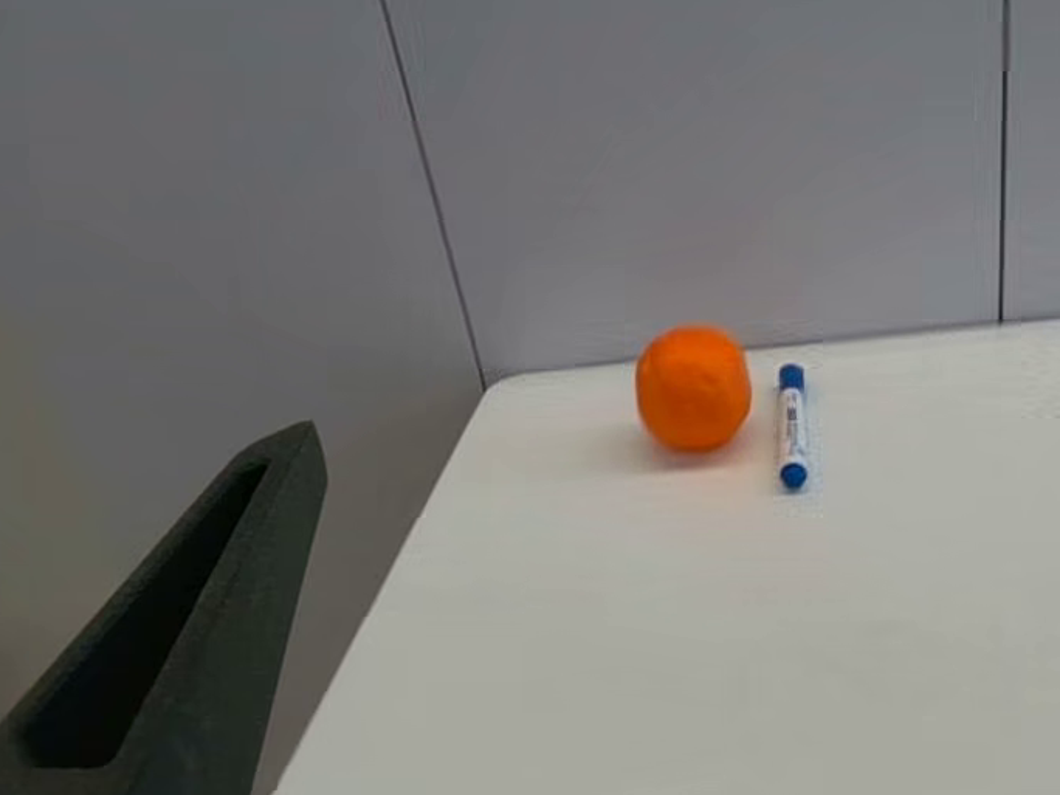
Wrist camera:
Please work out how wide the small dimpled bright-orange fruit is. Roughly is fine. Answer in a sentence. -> The small dimpled bright-orange fruit has a width of 7 cm.
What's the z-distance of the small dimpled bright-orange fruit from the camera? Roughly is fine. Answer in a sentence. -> The camera's distance to the small dimpled bright-orange fruit comes out to 61 cm.
